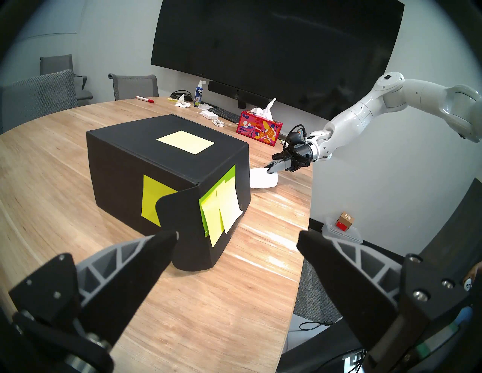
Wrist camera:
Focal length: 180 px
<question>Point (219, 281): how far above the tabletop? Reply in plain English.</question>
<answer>Measured up from the tabletop, point (219, 281) is at 0.000 m.</answer>
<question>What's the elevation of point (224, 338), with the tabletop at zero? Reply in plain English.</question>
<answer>Relative to the tabletop, the height of point (224, 338) is 0.000 m.</answer>
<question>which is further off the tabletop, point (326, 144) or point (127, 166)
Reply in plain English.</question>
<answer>Of point (326, 144) and point (127, 166), point (326, 144) is higher.</answer>
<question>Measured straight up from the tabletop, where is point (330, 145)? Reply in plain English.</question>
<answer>Point (330, 145) is 0.172 m above the tabletop.</answer>
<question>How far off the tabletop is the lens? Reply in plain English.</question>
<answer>The camera is 0.280 m above the tabletop.</answer>
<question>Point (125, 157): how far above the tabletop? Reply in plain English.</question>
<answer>Point (125, 157) is 0.144 m above the tabletop.</answer>
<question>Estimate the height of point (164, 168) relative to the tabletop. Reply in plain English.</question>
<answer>Measured up from the tabletop, point (164, 168) is at 0.154 m.</answer>
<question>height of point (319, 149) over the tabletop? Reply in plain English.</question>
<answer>Measured up from the tabletop, point (319, 149) is at 0.149 m.</answer>
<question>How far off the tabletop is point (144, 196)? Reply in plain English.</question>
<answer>Measured up from the tabletop, point (144, 196) is at 0.091 m.</answer>
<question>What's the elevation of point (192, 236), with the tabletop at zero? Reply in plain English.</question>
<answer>Point (192, 236) is 0.079 m above the tabletop.</answer>
